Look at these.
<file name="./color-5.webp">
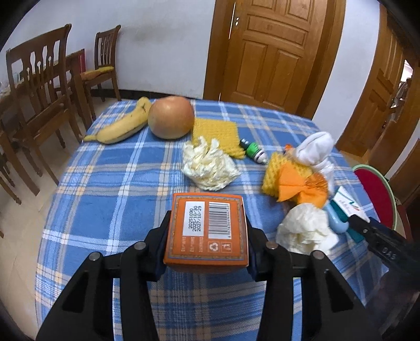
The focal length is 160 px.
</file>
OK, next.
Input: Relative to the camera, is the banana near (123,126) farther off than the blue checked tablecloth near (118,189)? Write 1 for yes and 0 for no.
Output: 1
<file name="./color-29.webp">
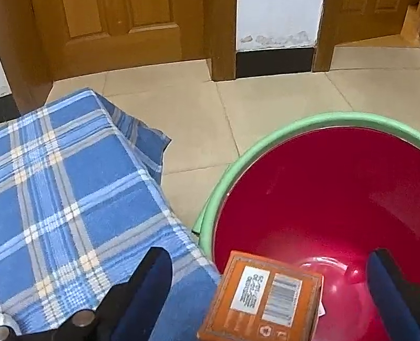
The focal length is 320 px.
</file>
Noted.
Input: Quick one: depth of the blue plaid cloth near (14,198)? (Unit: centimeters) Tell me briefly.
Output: Roughly 23.7 centimetres from the viewpoint.
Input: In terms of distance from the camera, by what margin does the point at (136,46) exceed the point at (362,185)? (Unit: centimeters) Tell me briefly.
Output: Just about 106.4 centimetres.
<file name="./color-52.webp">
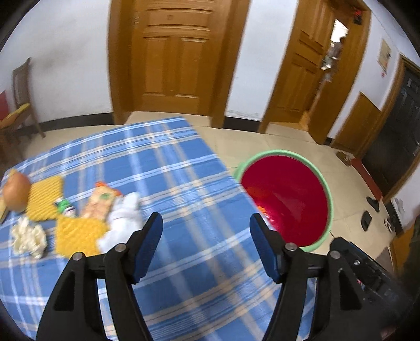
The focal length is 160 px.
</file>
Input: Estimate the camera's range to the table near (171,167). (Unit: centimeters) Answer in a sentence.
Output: That's 26.7 centimetres.
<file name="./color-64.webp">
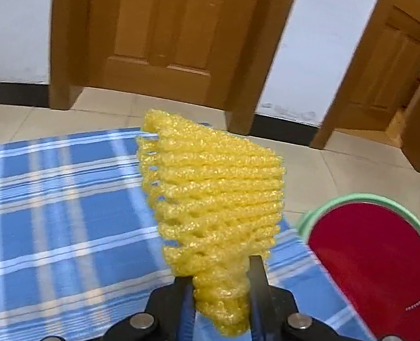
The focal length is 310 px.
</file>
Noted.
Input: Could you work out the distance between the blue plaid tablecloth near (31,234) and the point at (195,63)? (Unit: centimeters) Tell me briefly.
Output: Roughly 137.1 centimetres.
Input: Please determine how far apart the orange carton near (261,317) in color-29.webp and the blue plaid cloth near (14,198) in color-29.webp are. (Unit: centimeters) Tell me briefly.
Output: Roughly 22.4 centimetres.
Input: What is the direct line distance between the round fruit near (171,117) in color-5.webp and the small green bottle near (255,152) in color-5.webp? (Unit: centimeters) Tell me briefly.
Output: Looks like 12.8 centimetres.
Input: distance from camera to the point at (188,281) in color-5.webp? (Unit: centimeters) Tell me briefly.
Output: About 11.9 centimetres from the camera.
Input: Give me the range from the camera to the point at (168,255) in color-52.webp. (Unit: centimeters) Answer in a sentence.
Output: That's 17.1 centimetres.
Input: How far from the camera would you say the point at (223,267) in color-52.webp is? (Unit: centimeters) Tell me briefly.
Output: Around 17.1 centimetres.
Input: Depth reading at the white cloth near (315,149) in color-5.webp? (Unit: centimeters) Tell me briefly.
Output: Depth: 17.2 centimetres.
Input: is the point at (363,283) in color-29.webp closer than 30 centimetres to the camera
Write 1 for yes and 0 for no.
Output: 0
